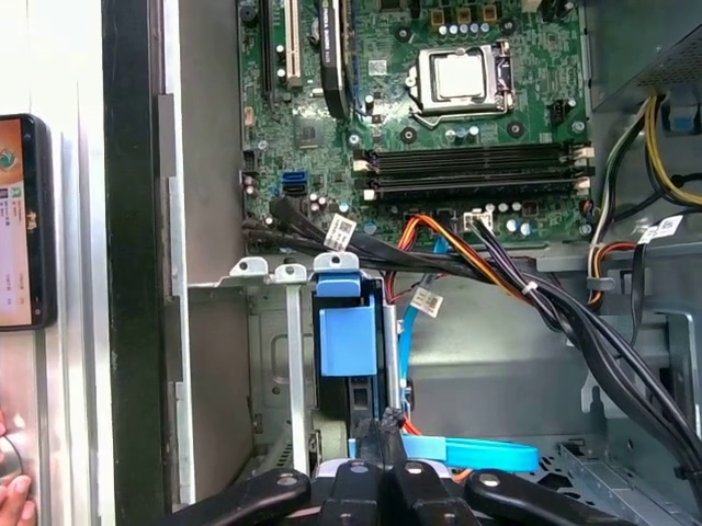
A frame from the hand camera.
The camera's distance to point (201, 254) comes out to 22.4 centimeters.
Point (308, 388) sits 17.2 centimeters from the camera.
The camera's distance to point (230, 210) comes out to 28.2 centimeters.
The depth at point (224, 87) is 28.3 centimeters.
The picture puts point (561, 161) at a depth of 29.5 centimeters.
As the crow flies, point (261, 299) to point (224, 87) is 14.9 centimeters.
